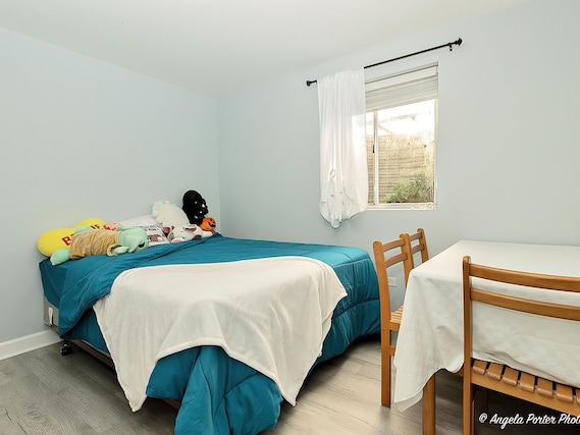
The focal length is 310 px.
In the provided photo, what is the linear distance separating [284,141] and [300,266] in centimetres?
181

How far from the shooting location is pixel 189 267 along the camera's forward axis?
1.79 metres

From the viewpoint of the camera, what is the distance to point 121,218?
117 inches

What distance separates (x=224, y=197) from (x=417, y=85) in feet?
7.93

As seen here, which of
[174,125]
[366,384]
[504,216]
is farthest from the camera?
[174,125]

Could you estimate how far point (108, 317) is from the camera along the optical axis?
163cm

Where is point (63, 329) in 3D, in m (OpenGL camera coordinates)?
(-1.37, -0.68, -1.95)

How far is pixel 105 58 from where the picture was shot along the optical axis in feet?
9.17

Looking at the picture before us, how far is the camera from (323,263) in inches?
74.0

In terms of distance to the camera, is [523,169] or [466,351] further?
[523,169]

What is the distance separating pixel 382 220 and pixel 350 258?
65 cm

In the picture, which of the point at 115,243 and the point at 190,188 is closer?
the point at 115,243

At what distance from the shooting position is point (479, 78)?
213cm

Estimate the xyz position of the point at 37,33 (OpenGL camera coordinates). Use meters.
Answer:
(-1.87, 1.37, -2.39)

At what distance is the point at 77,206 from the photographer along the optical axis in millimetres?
2689

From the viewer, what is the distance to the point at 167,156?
334 cm

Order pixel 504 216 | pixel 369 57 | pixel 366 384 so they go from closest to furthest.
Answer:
pixel 366 384 < pixel 504 216 < pixel 369 57

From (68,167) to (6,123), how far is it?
46cm

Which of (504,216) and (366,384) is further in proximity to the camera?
(504,216)

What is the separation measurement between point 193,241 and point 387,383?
6.15 feet

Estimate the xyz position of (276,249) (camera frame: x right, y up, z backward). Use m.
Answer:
(-0.10, -0.25, -2.45)

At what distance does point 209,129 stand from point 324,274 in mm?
2653

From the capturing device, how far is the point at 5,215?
2.33 meters
